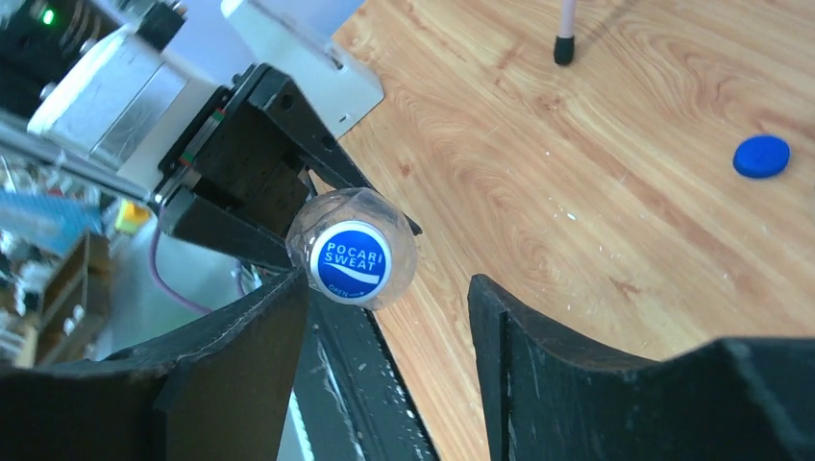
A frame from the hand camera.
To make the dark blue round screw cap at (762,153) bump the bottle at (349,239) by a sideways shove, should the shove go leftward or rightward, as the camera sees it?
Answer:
leftward
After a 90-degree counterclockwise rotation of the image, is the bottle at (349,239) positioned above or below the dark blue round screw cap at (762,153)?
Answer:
below
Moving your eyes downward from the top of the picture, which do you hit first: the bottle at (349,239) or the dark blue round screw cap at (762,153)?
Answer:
the dark blue round screw cap
